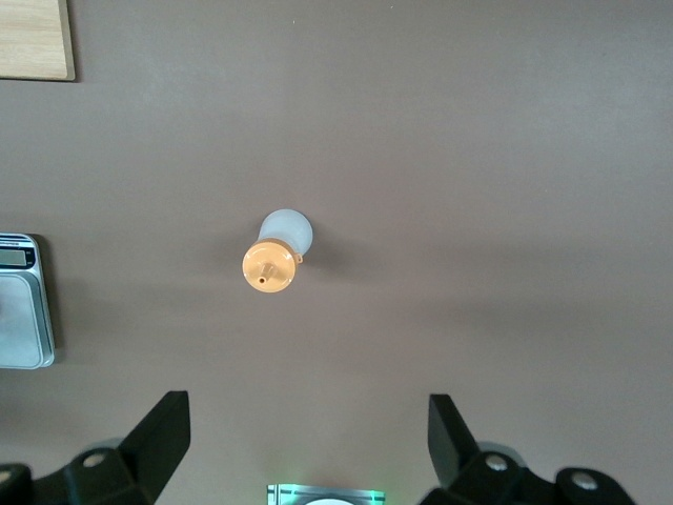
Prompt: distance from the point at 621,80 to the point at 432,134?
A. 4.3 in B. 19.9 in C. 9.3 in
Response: C

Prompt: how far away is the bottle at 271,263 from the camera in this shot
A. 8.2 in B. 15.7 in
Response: B

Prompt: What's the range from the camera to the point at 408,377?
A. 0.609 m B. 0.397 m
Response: A

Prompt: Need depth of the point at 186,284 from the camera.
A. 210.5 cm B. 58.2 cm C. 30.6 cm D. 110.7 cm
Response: B

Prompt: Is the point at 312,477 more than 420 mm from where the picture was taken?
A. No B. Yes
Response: B

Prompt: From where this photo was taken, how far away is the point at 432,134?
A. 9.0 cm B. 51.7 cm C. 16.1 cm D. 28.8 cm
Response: B

